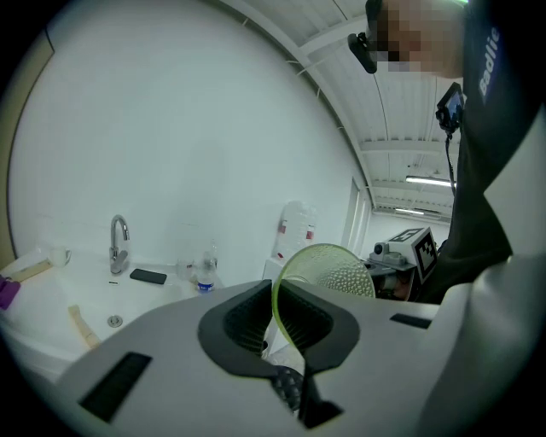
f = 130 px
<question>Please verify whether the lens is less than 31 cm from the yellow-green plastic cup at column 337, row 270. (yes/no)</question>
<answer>Yes</answer>
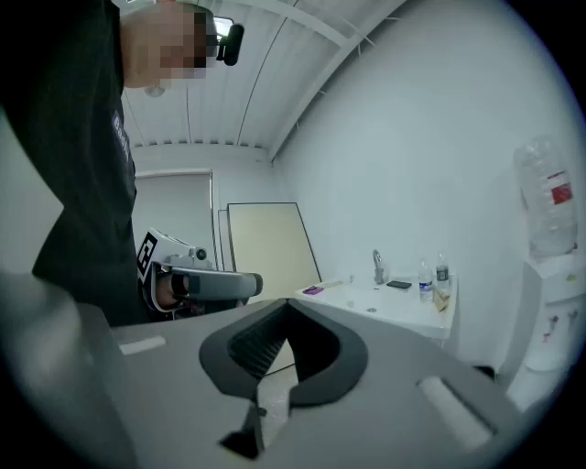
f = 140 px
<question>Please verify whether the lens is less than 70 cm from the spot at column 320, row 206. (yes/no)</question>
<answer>No</answer>
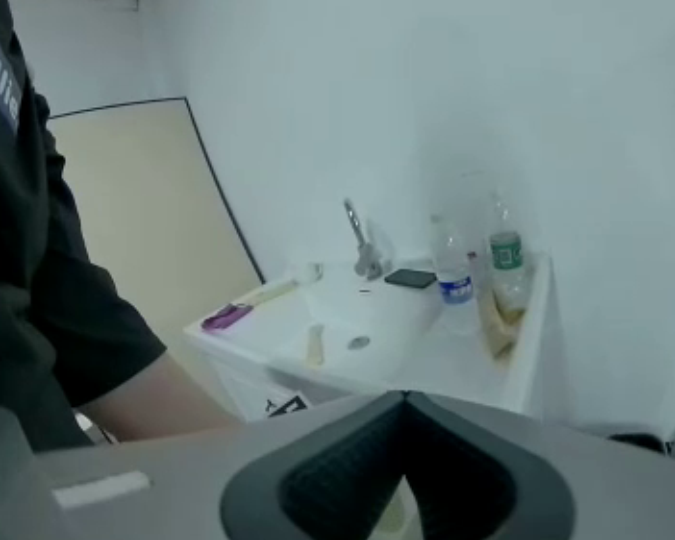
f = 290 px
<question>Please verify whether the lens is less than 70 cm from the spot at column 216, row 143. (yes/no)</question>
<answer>No</answer>
